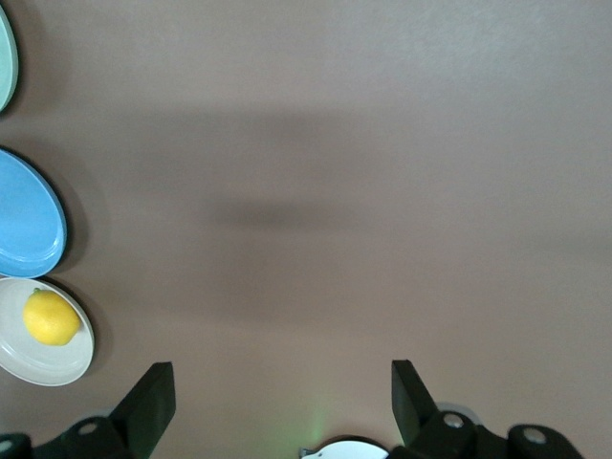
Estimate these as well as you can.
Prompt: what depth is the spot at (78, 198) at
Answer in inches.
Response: 19.8 inches

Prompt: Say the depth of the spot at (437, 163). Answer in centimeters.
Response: 40.3 centimeters

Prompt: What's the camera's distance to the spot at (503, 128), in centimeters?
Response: 37.9 centimeters

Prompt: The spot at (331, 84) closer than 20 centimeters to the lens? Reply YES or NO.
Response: NO

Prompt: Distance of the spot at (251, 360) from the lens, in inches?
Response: 22.0 inches

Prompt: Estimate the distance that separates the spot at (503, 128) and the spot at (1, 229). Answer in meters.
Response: 0.683 meters

